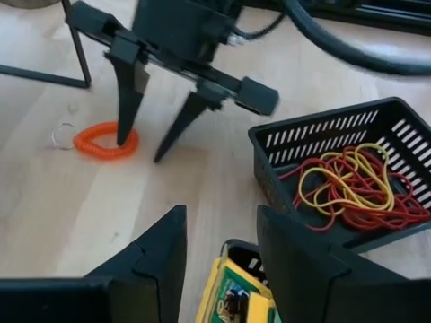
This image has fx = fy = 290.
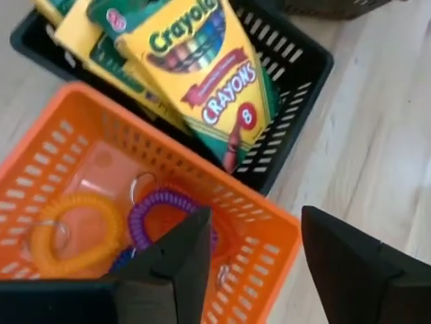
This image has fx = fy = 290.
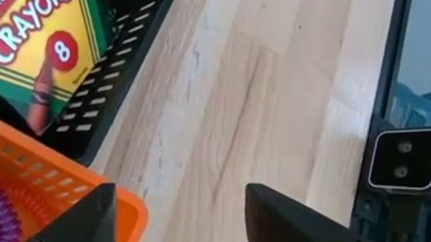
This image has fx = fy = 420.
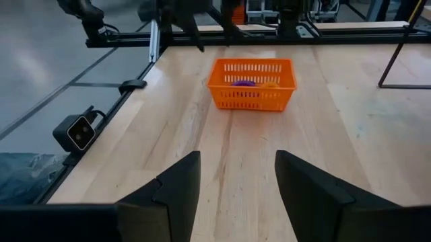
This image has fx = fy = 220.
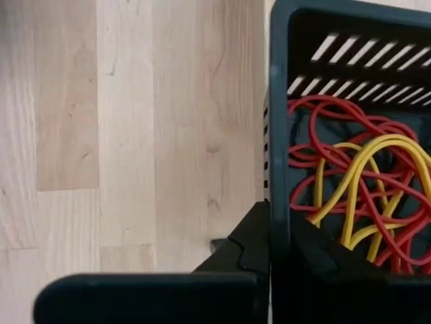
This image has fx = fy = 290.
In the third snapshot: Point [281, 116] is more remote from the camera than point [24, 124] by five inches.
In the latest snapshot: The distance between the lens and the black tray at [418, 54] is five inches.
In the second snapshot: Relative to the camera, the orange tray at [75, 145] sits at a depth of seven inches.
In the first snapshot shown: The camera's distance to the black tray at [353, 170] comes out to eleven inches.
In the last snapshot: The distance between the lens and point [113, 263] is ten inches.
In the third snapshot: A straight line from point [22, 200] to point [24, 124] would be two inches long.
